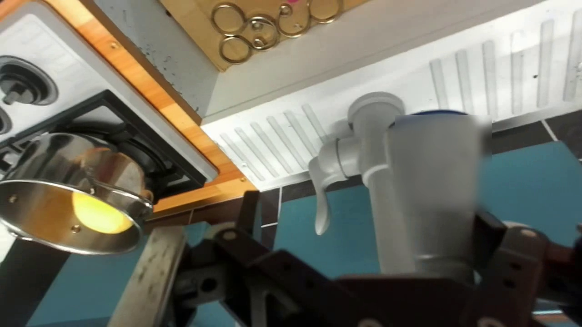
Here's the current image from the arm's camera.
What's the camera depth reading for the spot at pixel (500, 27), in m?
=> approximately 0.23 m
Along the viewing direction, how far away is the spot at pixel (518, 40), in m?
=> approximately 0.24 m
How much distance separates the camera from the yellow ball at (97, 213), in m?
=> approximately 0.29 m
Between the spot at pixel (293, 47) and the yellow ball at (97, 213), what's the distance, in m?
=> approximately 0.24 m
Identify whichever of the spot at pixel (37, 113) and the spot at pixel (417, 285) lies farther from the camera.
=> the spot at pixel (37, 113)
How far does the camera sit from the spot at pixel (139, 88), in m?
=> approximately 0.30 m
